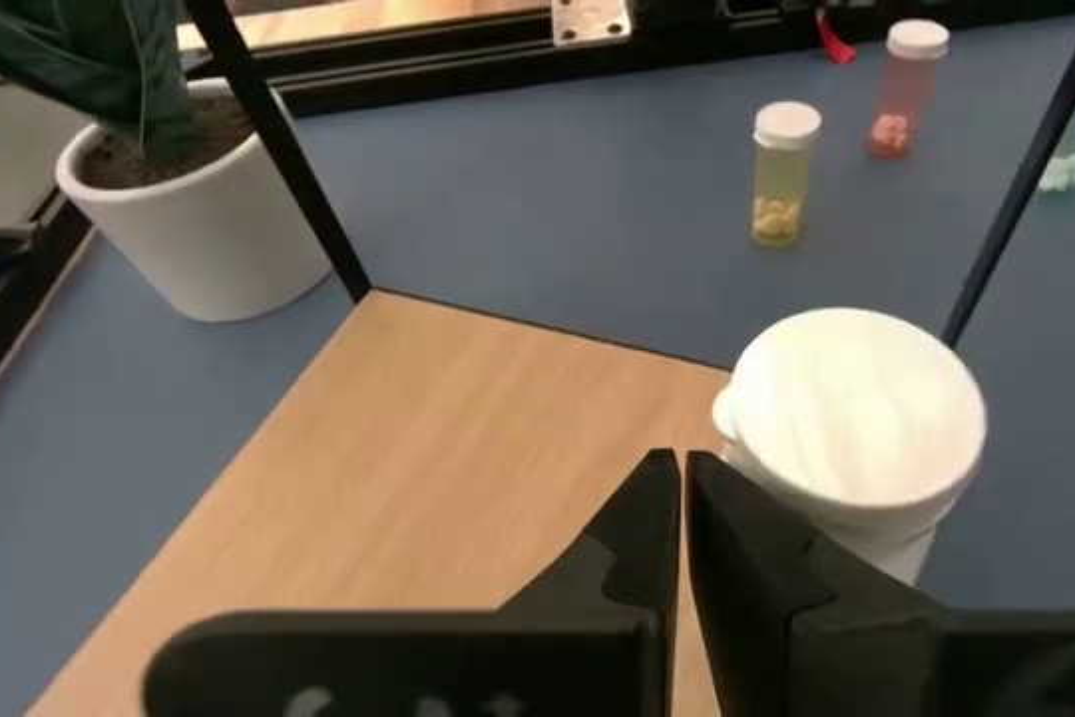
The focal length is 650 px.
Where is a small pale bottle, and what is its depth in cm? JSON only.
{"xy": [787, 120], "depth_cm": 26.8}
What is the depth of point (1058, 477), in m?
0.225
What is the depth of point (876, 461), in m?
0.092
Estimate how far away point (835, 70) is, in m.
0.401
